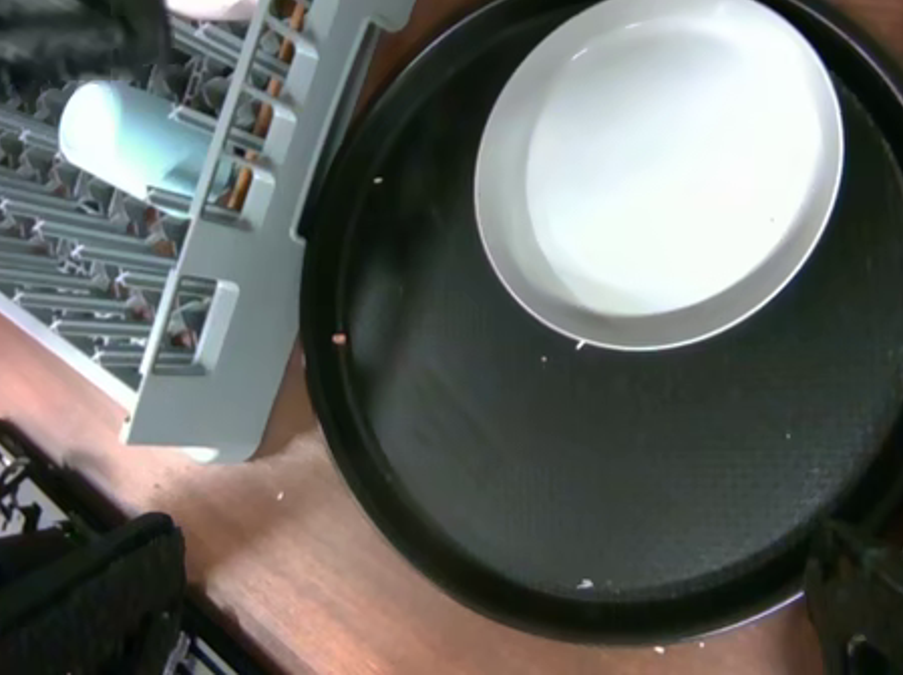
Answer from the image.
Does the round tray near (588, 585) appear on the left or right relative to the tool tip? Right.
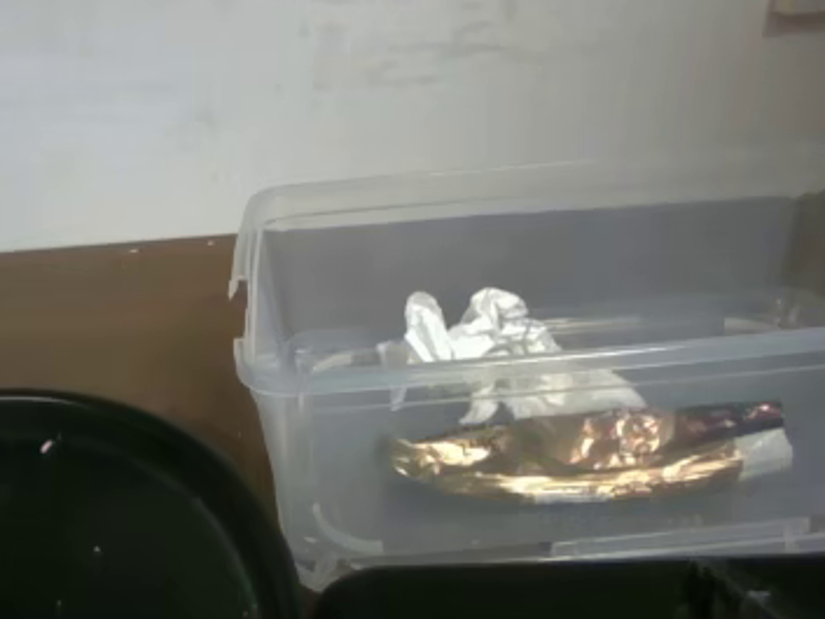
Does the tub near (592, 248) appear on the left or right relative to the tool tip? Right.
